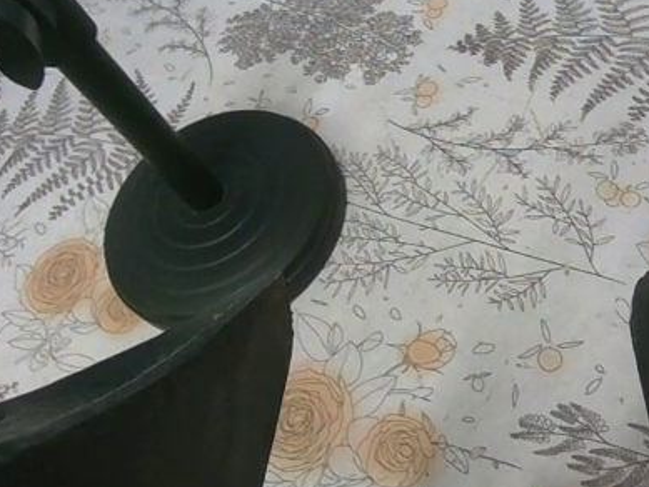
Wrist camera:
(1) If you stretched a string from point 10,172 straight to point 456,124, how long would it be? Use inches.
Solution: 9.5 in
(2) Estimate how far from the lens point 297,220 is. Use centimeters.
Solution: 31.4 cm
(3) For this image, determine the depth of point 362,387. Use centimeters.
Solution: 28.4 cm
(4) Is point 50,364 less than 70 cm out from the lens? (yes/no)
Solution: Yes
